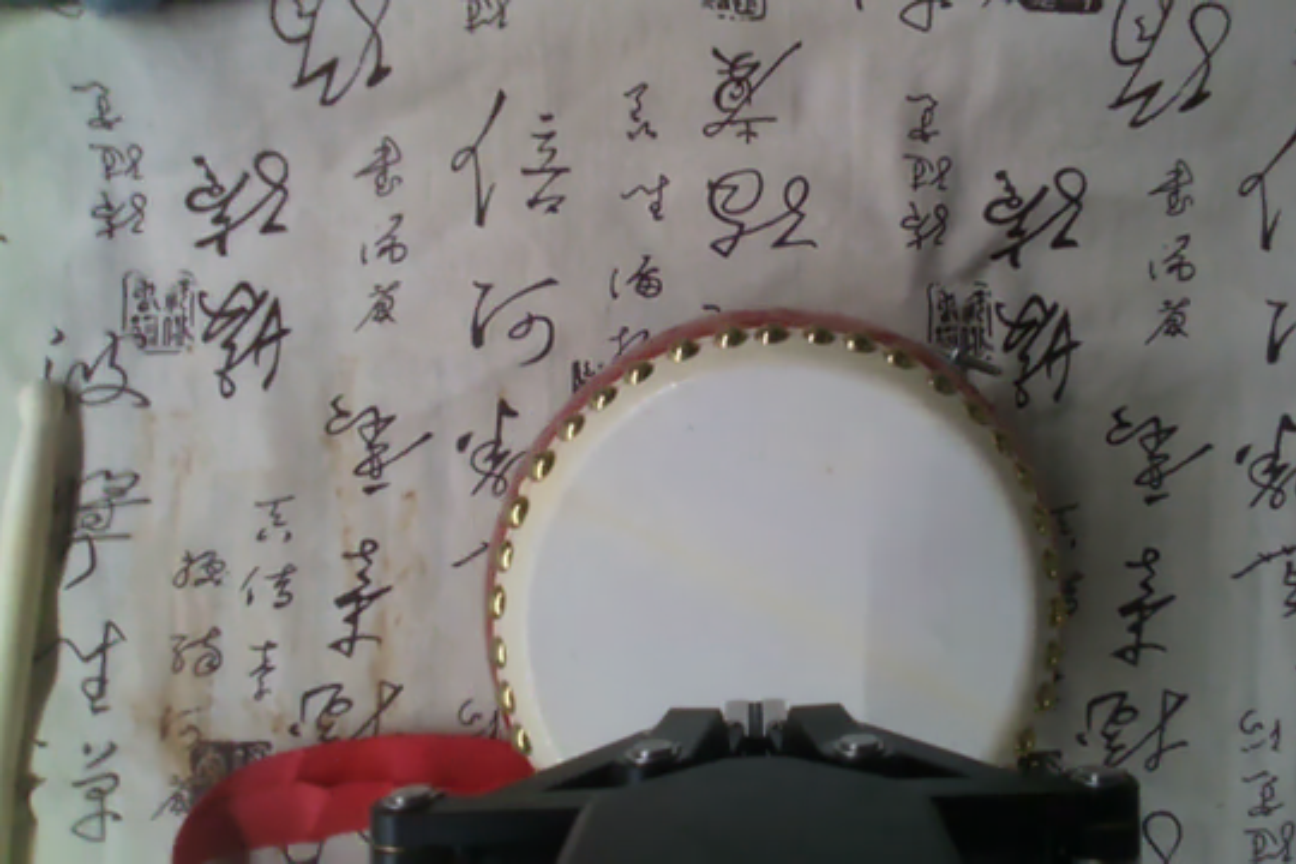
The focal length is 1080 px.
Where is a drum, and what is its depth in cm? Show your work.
Pixel: (771, 541)
Endpoints: (492, 541), (1049, 532)
Size in pixels = √((1049 - 492)² + (541 - 532)²) = 557 px
Physical size ≈ 15.9 cm
Distance from the camera = focal length × physical size / size in pixels = 1080 × 15.9 / 557 = 30.8 cm
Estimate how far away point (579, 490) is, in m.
0.301
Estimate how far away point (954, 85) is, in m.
0.410
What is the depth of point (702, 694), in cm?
29.9
